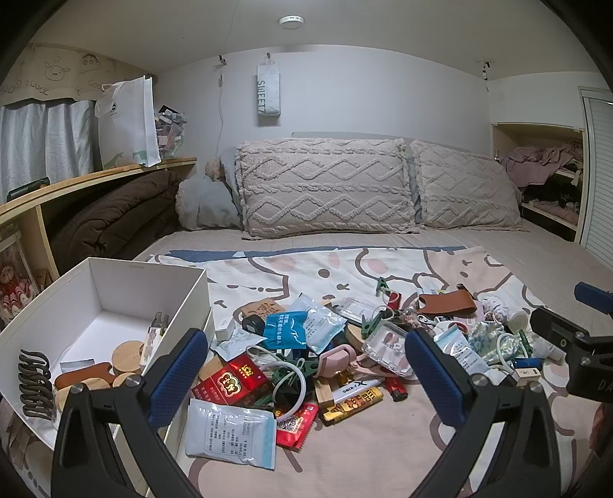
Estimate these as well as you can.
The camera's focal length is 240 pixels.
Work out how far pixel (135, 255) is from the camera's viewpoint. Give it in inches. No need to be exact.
25in

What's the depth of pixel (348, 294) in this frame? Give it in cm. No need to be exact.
46cm

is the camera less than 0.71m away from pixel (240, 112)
no

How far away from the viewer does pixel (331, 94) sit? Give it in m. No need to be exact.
1.03m

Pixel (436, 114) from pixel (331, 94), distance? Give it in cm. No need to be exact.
65cm

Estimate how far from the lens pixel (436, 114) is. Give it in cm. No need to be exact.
105cm

